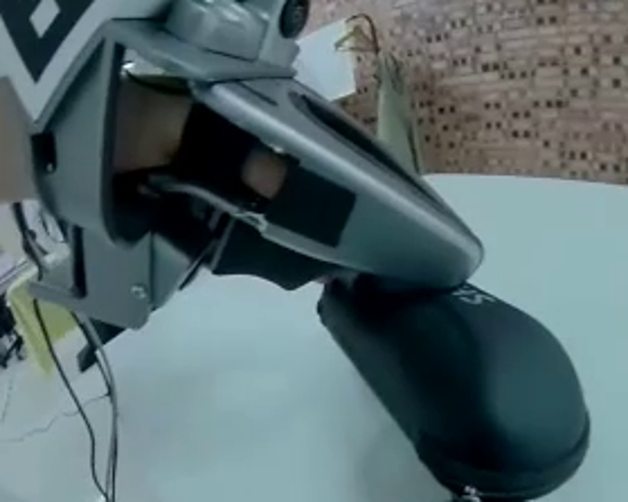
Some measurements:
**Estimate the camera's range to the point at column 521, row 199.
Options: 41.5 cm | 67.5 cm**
41.5 cm

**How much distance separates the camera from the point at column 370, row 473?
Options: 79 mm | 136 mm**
136 mm

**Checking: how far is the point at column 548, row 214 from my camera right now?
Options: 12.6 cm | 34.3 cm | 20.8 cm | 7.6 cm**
34.3 cm

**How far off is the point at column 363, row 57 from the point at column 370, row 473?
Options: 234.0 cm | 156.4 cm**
234.0 cm

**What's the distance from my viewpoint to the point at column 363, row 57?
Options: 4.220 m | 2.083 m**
2.083 m

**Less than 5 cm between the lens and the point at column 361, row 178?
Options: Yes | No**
No

